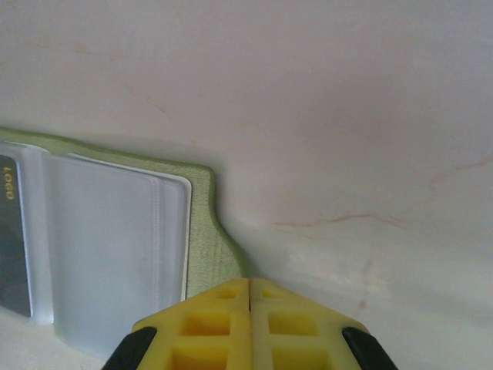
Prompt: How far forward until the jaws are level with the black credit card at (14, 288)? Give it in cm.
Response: 5.3 cm

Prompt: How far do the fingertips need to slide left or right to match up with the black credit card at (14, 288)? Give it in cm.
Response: left 13.0 cm

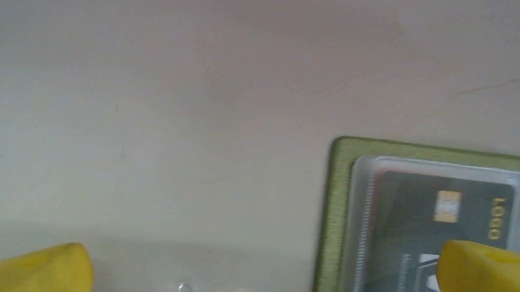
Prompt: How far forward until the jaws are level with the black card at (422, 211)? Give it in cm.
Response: 3.2 cm

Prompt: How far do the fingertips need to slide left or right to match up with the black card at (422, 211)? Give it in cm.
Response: right 5.8 cm

